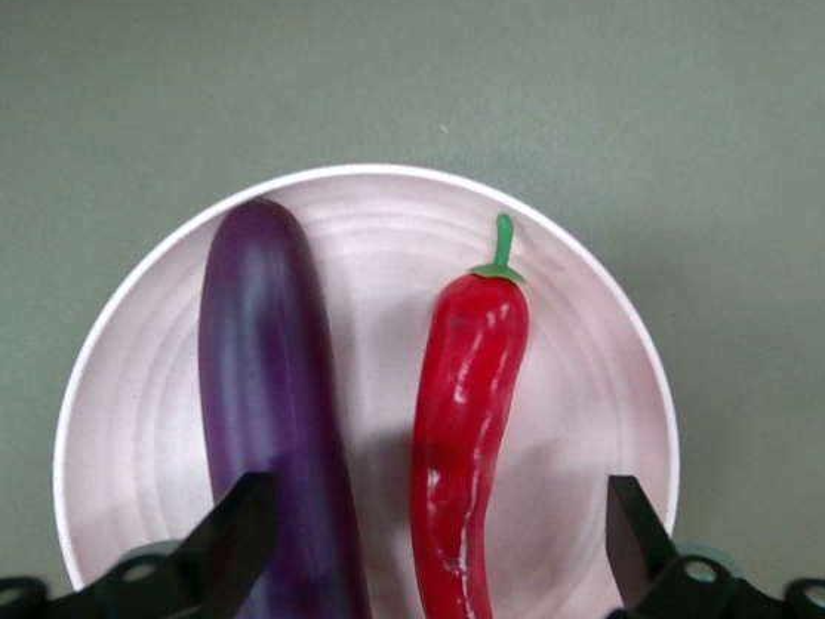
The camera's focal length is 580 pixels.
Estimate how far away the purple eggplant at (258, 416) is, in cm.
16.8
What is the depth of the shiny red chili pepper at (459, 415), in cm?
18.9
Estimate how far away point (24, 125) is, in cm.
19.7
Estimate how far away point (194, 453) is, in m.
0.197
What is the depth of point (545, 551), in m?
0.203
